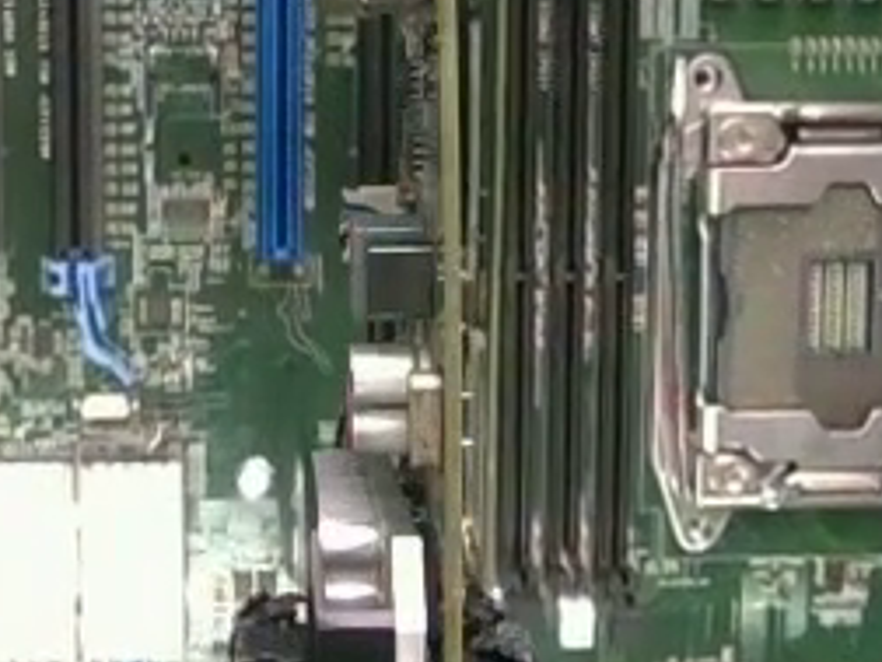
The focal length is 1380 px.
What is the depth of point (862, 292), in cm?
28.5
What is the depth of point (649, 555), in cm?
29.0
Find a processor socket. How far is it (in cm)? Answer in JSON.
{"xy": [838, 239], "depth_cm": 28.3}
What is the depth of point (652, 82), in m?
0.282
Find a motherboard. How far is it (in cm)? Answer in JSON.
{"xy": [859, 331], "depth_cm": 28.5}
